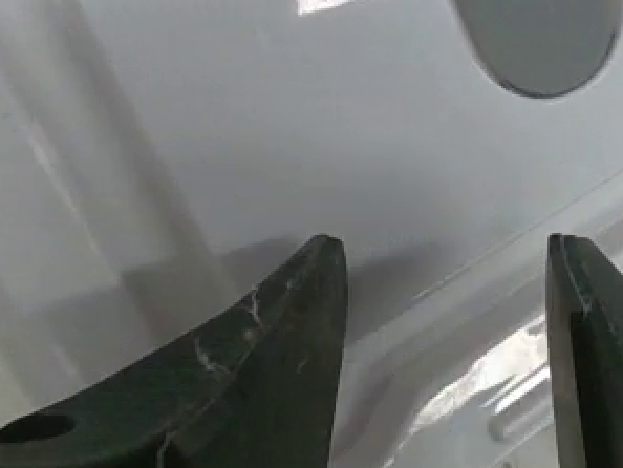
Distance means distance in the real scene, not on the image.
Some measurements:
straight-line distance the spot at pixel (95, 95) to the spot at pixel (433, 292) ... 0.069 m
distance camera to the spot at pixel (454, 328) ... 0.173 m
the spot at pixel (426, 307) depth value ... 0.172 m
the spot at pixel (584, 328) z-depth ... 0.100 m
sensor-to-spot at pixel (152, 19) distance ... 0.149 m
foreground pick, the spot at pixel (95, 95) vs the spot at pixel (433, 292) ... the spot at pixel (95, 95)
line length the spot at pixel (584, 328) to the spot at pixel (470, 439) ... 0.079 m
